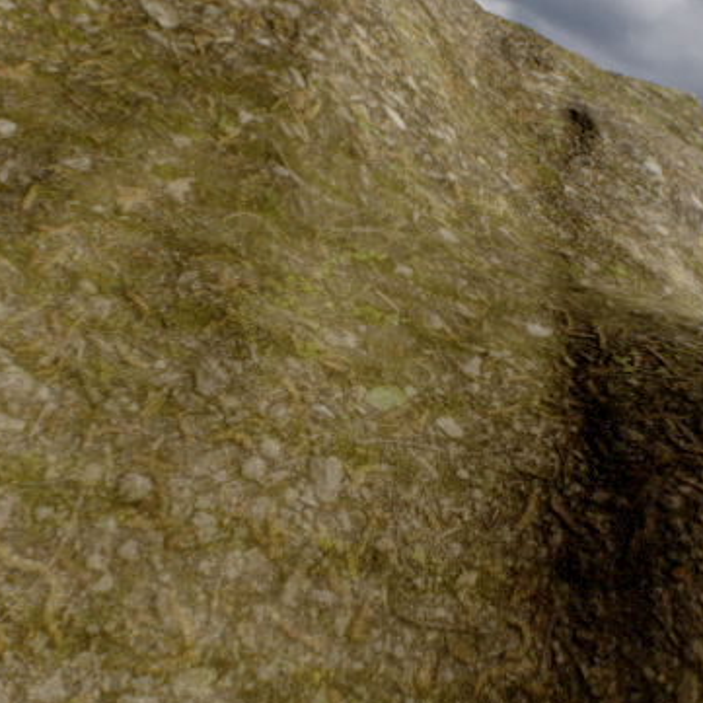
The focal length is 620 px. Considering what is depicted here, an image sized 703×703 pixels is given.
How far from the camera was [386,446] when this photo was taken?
20.0 m

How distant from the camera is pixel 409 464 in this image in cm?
1986

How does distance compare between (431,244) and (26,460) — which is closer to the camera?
(26,460)

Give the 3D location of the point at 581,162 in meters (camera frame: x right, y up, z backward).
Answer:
(16.49, 13.53, -42.26)

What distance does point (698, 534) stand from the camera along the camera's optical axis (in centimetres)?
1778

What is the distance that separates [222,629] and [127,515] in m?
3.69

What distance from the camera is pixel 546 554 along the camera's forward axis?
18.2 meters

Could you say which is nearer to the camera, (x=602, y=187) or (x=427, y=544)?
(x=427, y=544)

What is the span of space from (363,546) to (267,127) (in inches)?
718

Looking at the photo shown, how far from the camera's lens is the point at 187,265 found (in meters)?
21.8

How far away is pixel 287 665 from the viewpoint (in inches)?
621

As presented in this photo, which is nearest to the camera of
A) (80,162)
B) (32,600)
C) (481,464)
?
(32,600)

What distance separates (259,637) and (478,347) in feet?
43.1

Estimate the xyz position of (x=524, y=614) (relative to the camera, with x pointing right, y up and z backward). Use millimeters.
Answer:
(4998, -7463, -17313)

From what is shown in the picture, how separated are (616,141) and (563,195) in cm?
1247

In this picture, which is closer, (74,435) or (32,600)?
(32,600)

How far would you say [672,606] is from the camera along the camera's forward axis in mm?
16826

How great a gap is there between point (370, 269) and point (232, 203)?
5.78m

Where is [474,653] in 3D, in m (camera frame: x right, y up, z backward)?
(3.42, -8.19, -16.78)

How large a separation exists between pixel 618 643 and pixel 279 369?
1282cm

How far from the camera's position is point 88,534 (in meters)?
16.1

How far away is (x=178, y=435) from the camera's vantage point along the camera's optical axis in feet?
59.6

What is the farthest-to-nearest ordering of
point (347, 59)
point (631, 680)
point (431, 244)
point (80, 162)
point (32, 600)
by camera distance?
point (347, 59), point (431, 244), point (80, 162), point (631, 680), point (32, 600)
